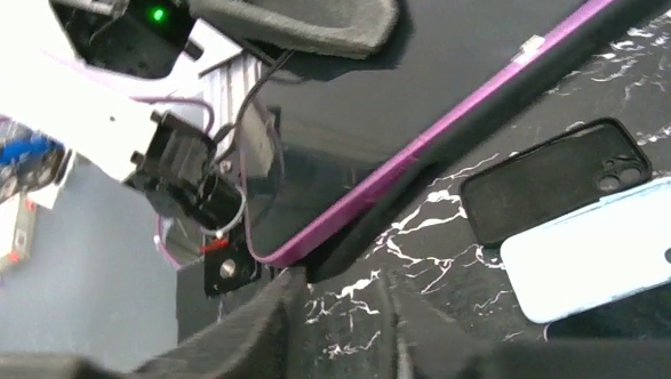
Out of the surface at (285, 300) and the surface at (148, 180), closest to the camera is the surface at (285, 300).
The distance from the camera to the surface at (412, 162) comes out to 10.8 centimeters.
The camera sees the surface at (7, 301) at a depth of 73.8 centimeters.
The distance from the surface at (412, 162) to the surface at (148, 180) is 41.9 centimeters.
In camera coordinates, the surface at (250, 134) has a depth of 16.5 centimeters.
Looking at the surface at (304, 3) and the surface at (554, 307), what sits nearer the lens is the surface at (304, 3).
